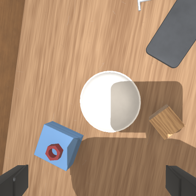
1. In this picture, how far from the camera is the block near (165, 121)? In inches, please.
14.8 inches
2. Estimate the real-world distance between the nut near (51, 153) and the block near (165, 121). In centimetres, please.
25.9 centimetres
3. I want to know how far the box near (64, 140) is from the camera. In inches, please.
17.1 inches
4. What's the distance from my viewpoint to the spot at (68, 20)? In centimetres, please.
46.1 centimetres
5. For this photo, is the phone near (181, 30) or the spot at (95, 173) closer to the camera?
the phone near (181, 30)
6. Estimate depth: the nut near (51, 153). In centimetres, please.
43.6 centimetres
